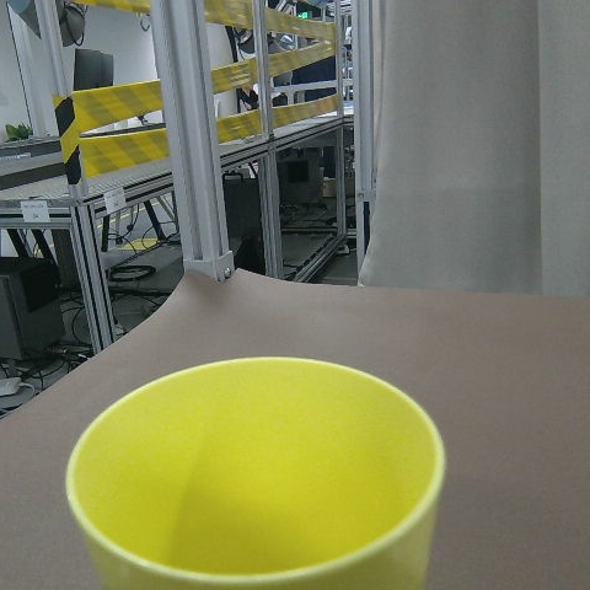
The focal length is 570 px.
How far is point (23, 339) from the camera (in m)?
1.928
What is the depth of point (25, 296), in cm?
191.8
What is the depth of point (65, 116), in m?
1.254
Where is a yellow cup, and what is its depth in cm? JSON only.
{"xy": [243, 473], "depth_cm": 16.3}
